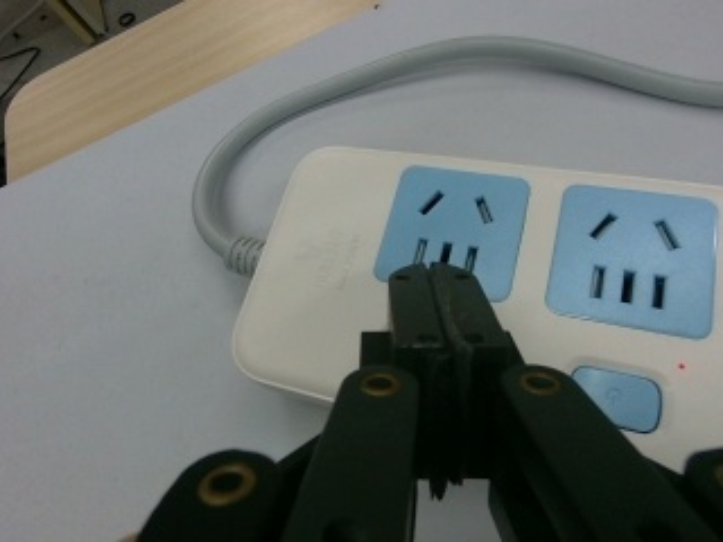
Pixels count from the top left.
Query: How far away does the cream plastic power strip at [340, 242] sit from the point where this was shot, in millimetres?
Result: The depth at the cream plastic power strip at [340, 242] is 130 millimeters.
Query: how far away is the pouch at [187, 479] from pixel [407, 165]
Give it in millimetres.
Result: The camera can't see the pouch from here.
